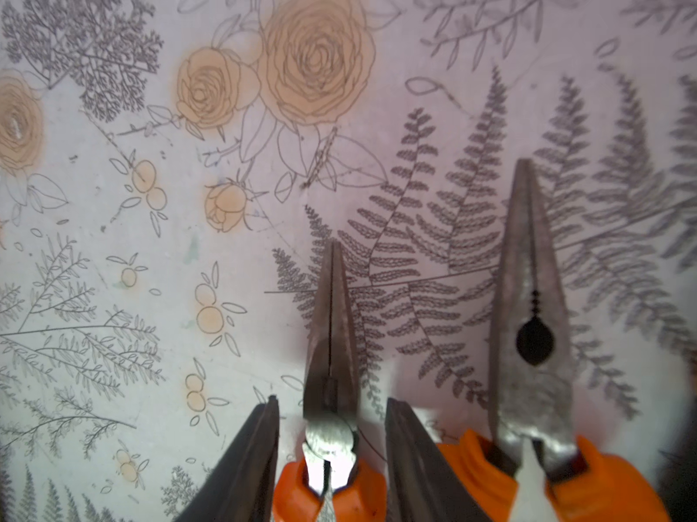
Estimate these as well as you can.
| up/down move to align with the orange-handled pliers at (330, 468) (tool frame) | 15mm down |
